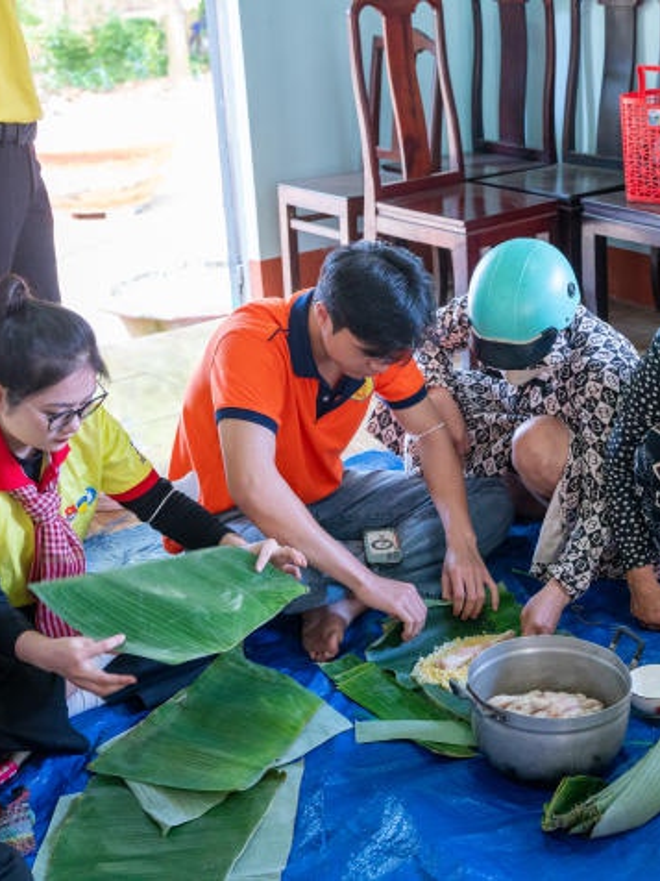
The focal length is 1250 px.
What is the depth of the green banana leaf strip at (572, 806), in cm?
177.5
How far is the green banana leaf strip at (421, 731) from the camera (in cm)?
197.9
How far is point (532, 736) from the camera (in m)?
1.850
